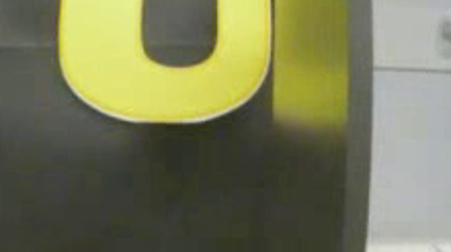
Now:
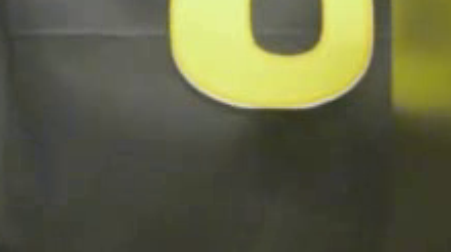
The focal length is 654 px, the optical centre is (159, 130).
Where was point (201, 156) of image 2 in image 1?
[90, 171]
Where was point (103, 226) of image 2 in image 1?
out of view
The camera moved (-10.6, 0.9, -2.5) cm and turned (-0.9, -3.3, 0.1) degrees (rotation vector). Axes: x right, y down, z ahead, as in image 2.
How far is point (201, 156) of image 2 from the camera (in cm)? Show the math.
Same point in image 1: (90, 171)
Lens distortion: too large to triangulate
Depth by eye ≈ 94.4 cm
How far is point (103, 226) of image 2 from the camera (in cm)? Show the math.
Same point in image 1: out of view, so can't triangulate
Depth by eye ≈ 95.5 cm
